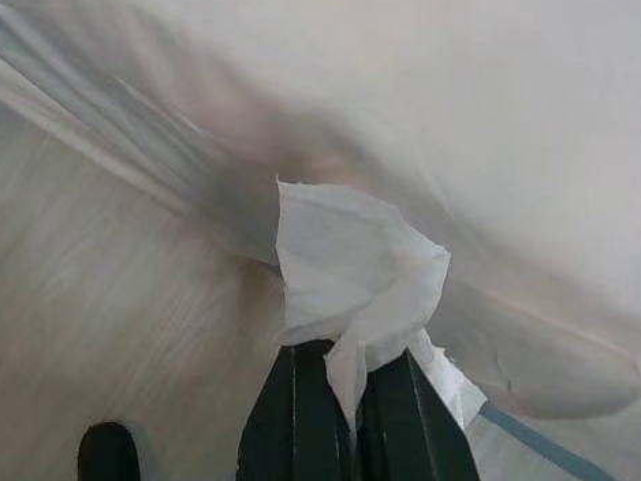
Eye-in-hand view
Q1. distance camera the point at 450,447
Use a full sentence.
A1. The point at 450,447 sits 2.8 in from the camera.

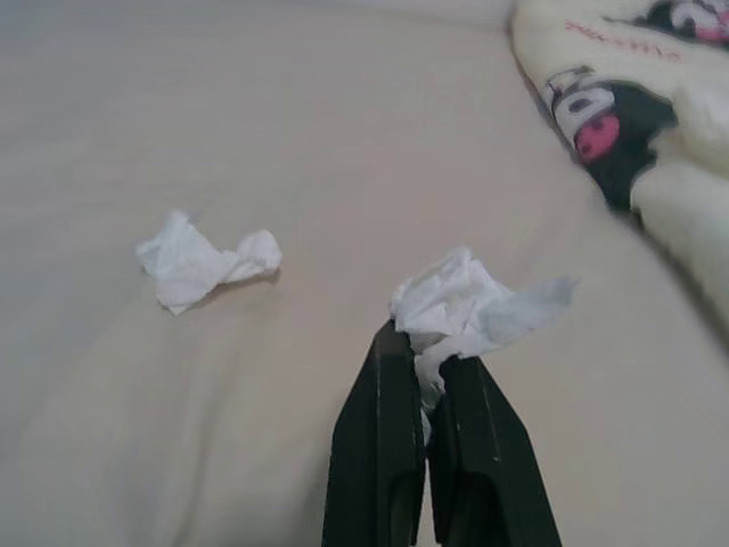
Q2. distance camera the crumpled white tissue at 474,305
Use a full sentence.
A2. The crumpled white tissue at 474,305 sits 3.5 in from the camera.

